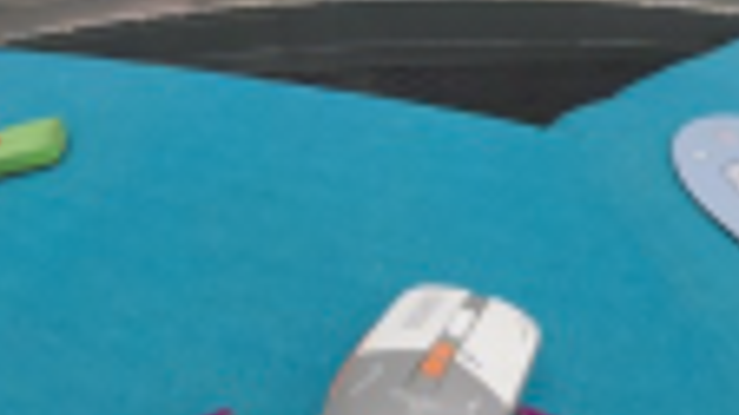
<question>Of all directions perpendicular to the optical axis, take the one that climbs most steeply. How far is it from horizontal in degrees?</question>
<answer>53 degrees</answer>
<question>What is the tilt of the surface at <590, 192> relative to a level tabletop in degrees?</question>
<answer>0 degrees</answer>
